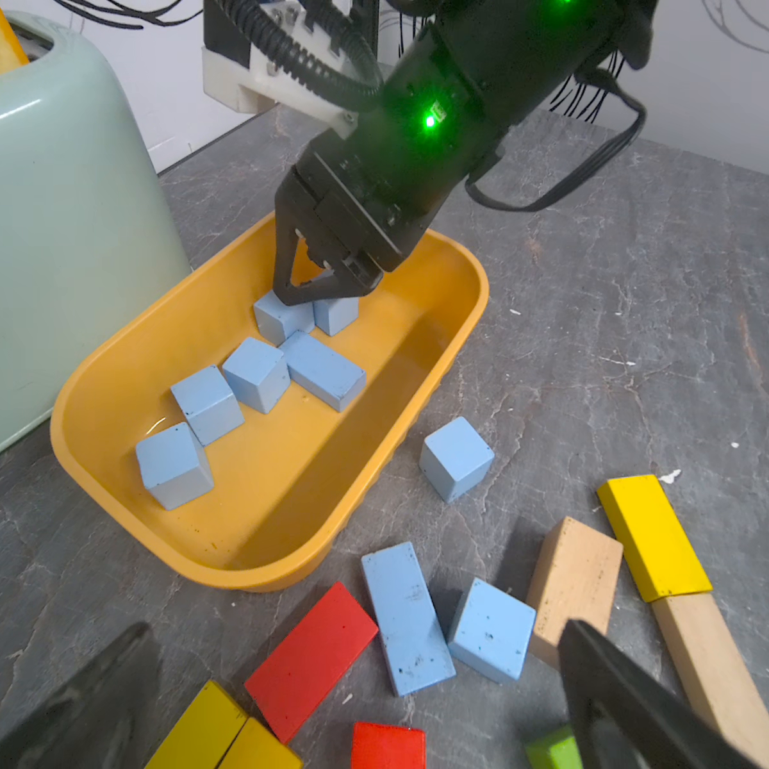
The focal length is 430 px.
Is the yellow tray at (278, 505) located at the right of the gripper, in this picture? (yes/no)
No
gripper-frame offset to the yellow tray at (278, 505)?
Left 0.047 metres; down 0.084 metres; forward 0.134 metres
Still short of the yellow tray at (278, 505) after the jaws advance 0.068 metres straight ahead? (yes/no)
Yes
